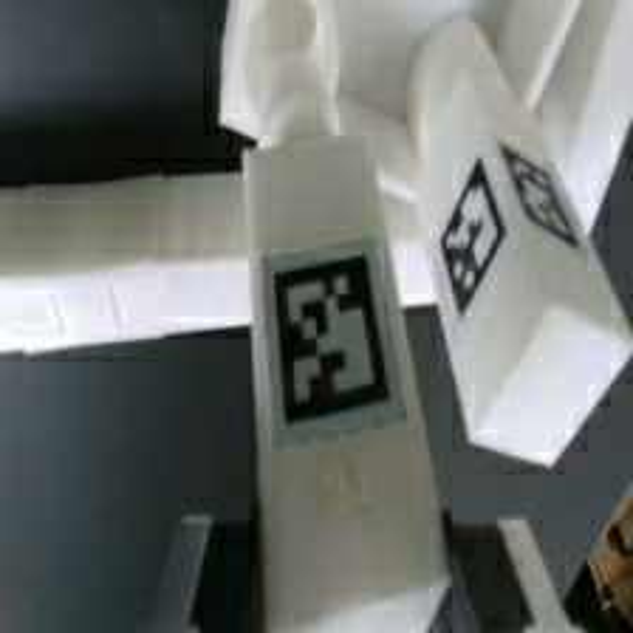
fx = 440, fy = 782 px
Comparing how far the spot at (470, 66) and the spot at (577, 555) are from the camera, the nearer is the spot at (470, 66).
Relative to the camera, the spot at (26, 210) sits at a depth of 17 centimetres.
Relative to the camera, the spot at (504, 447) sits at a depth of 13 centimetres.
From the camera's viewpoint, the closer of the spot at (470, 549) and the spot at (74, 589) is the spot at (470, 549).
From the spot at (74, 589) to the spot at (49, 162) it is 20 centimetres.
The range from the camera to the spot at (49, 162) is 17 centimetres.
